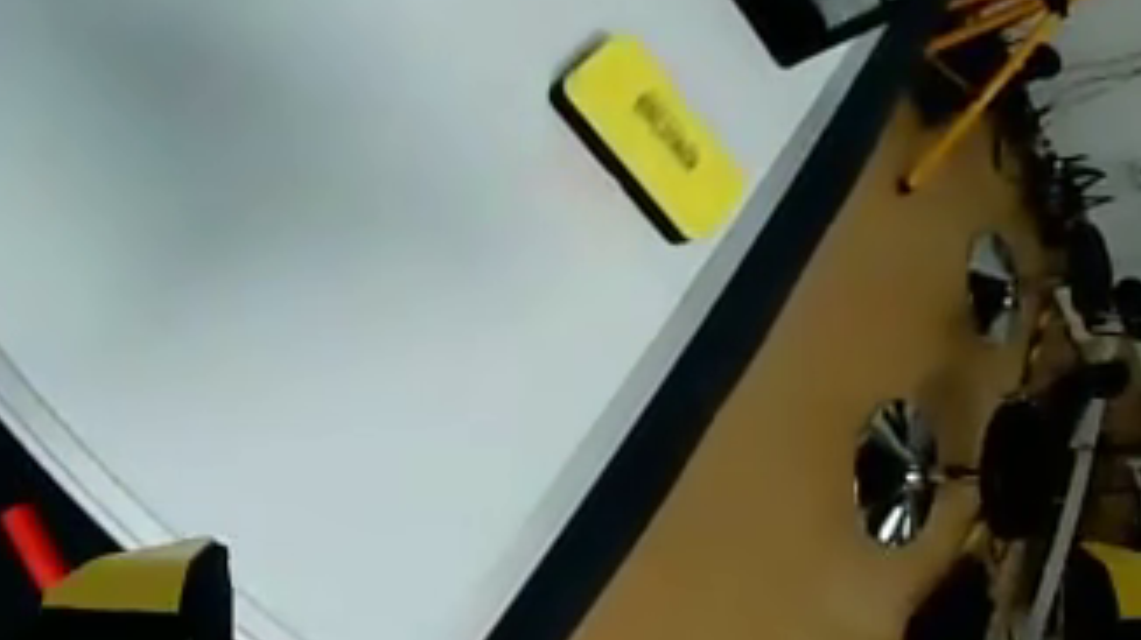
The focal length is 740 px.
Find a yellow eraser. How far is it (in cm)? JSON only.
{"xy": [617, 99], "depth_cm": 36.1}
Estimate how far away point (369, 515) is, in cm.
27.0
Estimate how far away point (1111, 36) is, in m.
2.232
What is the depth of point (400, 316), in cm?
29.7
